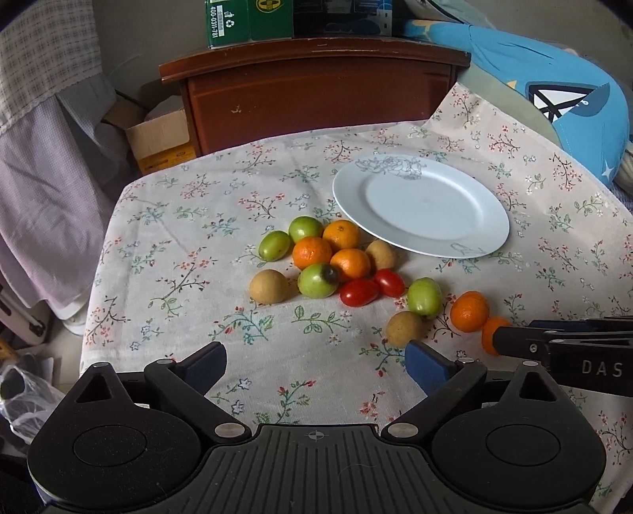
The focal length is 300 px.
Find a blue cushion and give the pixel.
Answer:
(554, 94)

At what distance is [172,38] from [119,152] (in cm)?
38.7

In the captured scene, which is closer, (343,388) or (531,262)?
(343,388)

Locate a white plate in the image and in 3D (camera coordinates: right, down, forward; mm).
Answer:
(421, 206), at (116, -75, 311)

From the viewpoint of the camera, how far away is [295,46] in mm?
311

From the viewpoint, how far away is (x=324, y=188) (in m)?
0.35

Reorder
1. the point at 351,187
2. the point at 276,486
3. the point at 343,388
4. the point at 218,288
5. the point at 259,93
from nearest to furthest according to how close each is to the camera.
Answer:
the point at 276,486
the point at 343,388
the point at 218,288
the point at 351,187
the point at 259,93

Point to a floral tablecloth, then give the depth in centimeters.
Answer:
[237,324], 22.3 centimeters

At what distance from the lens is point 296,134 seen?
0.43m

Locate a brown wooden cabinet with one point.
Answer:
[316,99]

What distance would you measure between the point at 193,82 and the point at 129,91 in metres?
0.48

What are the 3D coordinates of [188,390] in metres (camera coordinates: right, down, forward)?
(-0.039, 0.035, 0.077)

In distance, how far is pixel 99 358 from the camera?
0.19 meters

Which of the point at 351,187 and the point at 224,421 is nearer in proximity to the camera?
the point at 224,421

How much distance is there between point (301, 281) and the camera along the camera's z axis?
22.7cm

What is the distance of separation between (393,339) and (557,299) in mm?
190

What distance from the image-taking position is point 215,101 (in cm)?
35.2

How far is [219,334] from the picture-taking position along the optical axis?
0.22m

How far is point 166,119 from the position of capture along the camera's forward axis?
445 mm

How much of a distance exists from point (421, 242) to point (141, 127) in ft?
1.73

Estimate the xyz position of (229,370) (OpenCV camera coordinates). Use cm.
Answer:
(-6.3, 7.0, 19.8)
